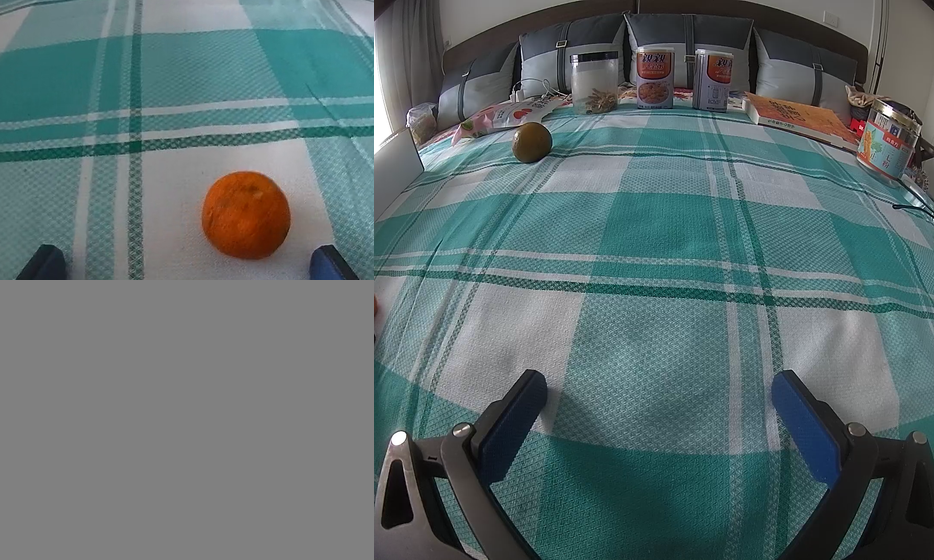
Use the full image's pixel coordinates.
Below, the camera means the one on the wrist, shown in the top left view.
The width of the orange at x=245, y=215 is 3.1 cm.
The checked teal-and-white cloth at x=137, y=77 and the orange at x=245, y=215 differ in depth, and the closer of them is the orange.
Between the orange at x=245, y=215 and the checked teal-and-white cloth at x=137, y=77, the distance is 11.1 cm.
